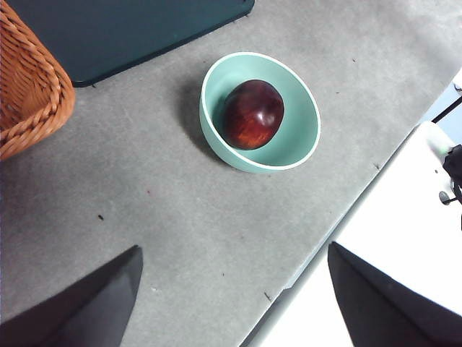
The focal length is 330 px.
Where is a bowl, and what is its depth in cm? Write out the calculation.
Location: (303, 108)
Edges: (259, 53), (259, 172)
Size in the image = 172 − 53 = 119 px
True size ≈ 11.8 cm
Distance from the camera = focal length × true size ÷ size in the image = 330 × 11.8 ÷ 119 = 32.7 cm
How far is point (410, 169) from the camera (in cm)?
42.8
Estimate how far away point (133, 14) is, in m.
0.341
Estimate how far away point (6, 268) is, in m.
0.229
